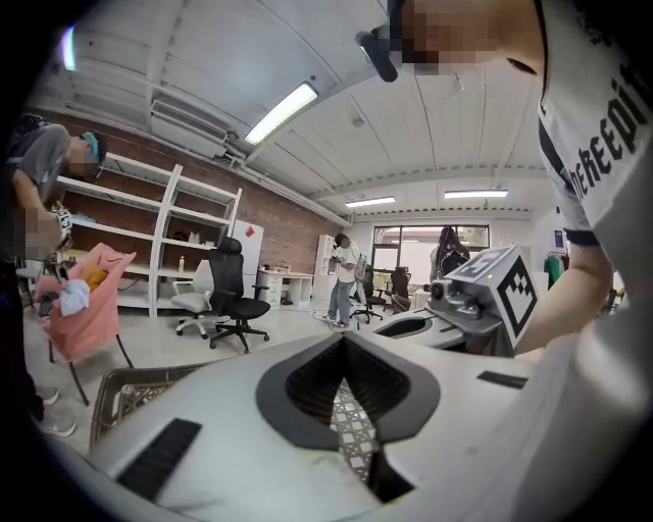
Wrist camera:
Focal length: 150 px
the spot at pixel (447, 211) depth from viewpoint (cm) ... 313
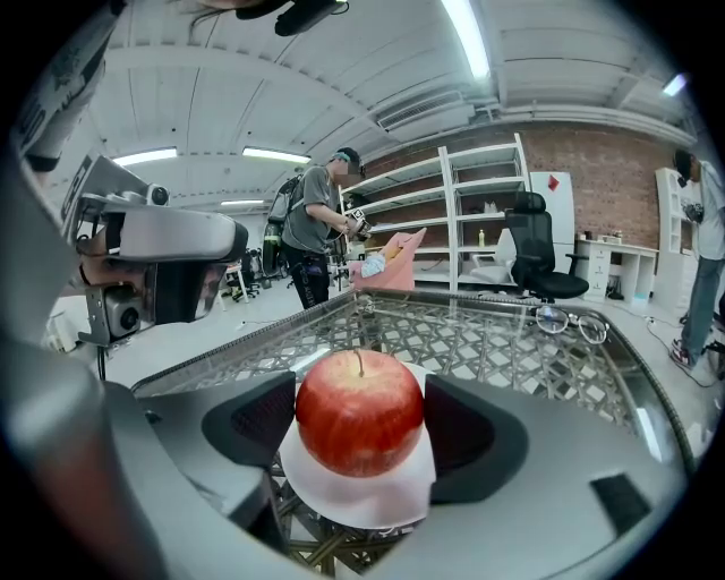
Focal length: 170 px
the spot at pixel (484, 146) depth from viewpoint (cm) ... 163
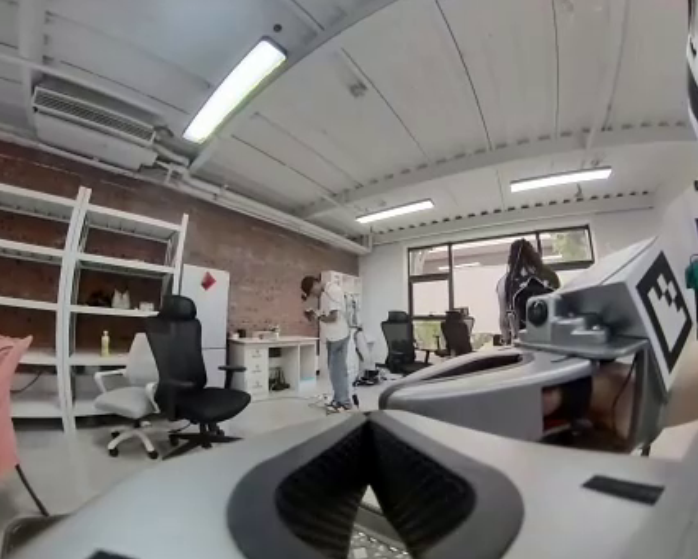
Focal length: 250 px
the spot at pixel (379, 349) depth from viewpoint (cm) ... 428
